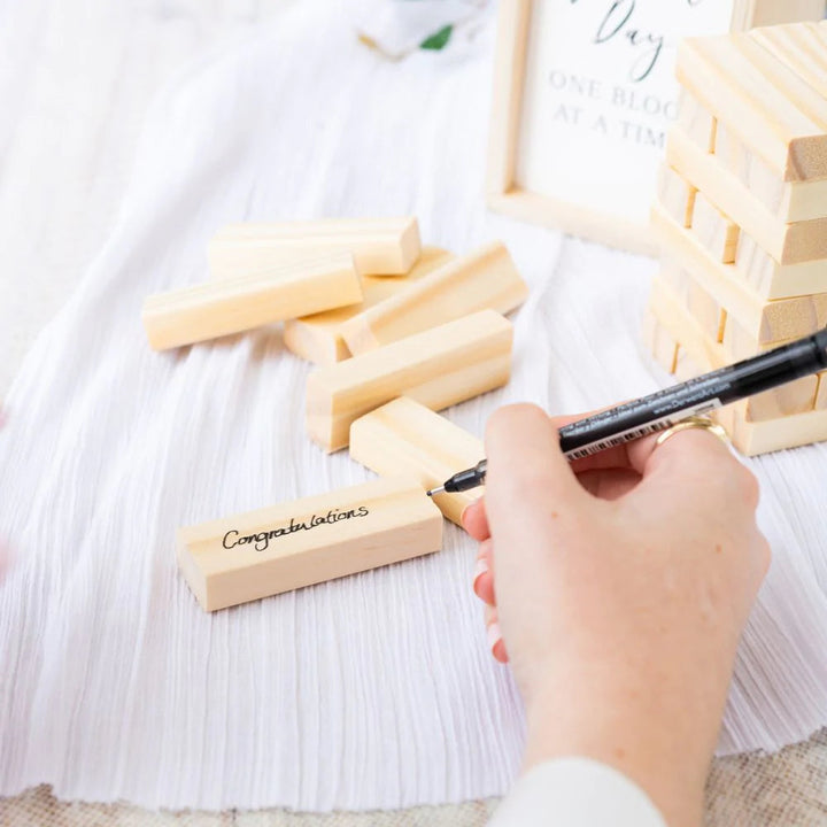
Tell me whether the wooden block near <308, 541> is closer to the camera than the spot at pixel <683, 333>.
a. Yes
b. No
a

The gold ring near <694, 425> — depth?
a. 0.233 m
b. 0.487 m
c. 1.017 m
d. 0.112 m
b

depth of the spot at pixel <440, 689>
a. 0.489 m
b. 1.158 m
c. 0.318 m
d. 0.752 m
a

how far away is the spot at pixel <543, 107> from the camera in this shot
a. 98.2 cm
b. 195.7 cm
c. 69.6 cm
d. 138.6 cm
c

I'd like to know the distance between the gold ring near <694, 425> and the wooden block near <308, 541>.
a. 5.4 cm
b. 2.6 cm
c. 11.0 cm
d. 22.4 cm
c

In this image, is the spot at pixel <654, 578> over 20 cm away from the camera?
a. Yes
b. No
a

